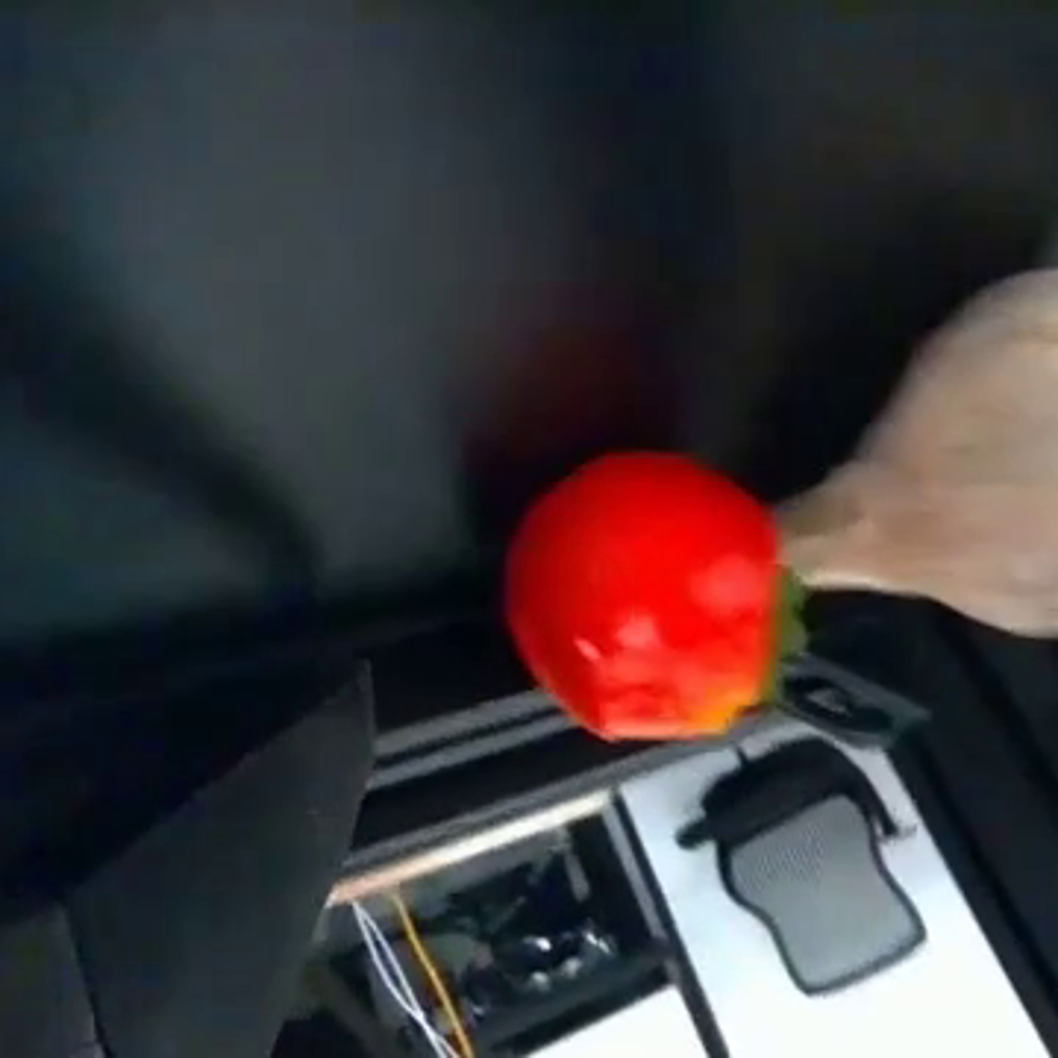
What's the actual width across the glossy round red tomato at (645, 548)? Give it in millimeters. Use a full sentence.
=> The width of the glossy round red tomato at (645, 548) is 31 mm.
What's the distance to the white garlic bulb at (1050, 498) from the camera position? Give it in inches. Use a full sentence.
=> Seen from the camera, the white garlic bulb at (1050, 498) lies at a depth of 4.0 in.
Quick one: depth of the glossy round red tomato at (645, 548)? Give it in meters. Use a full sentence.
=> Along the camera's viewing axis, the glossy round red tomato at (645, 548) is 0.102 m out.
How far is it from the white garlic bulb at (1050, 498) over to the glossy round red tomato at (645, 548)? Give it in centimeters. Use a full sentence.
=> The 3D distance between the white garlic bulb at (1050, 498) and the glossy round red tomato at (645, 548) comes to 4.4 cm.
